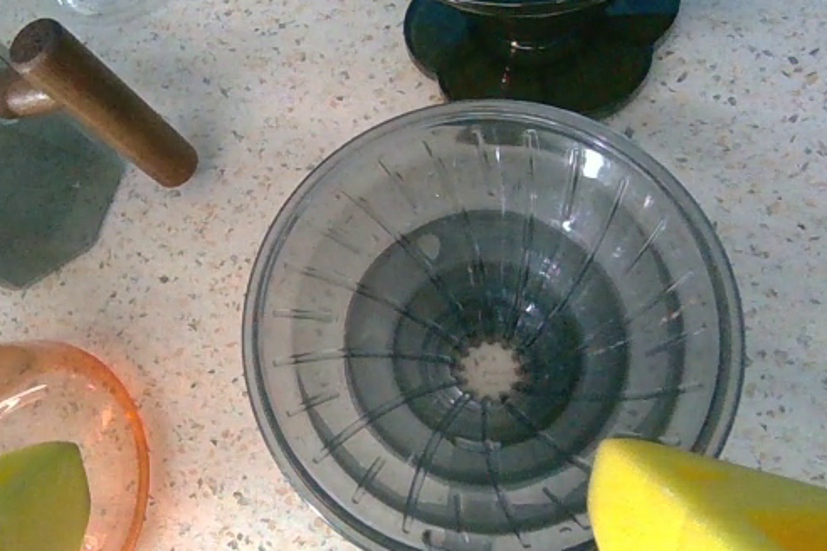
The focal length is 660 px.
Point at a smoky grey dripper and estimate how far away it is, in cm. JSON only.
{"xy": [493, 341], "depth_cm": 21.6}
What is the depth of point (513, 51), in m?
0.24
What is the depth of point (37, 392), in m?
0.26
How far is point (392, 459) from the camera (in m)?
0.16
